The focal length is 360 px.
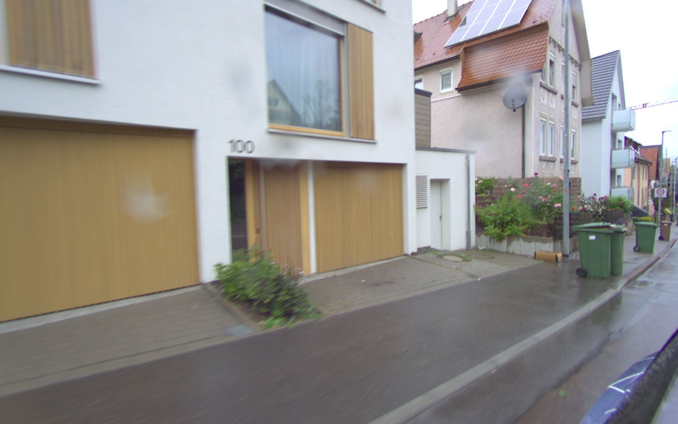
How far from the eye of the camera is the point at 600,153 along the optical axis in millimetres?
24941

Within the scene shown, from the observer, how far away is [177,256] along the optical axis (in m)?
5.25

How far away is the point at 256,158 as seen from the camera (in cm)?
607

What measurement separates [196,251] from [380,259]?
15.1 ft

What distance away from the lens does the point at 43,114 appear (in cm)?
397

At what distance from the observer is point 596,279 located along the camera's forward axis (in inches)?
303

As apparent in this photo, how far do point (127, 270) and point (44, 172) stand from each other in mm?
1503

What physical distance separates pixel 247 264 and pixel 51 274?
3.12 metres

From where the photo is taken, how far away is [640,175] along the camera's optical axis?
131 feet

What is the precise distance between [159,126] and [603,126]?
28.7m

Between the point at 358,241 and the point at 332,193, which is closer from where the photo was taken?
the point at 332,193

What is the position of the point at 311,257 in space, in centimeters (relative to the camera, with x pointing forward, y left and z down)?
(743, 57, 89)

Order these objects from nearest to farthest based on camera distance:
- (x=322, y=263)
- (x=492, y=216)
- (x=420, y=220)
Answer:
(x=322, y=263) → (x=420, y=220) → (x=492, y=216)

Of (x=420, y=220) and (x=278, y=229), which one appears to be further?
(x=420, y=220)

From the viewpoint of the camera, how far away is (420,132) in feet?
37.9

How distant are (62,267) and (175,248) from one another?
1330mm

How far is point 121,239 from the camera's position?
15.7ft

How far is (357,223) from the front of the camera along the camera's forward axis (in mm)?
8187

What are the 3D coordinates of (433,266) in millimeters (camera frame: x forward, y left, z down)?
(8241, -2134, 1180)

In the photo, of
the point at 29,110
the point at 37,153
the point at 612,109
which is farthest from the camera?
the point at 612,109

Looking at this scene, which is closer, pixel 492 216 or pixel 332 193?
pixel 332 193

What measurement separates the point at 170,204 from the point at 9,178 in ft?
5.82

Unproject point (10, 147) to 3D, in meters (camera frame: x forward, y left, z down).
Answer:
(4.03, 3.75, -0.71)
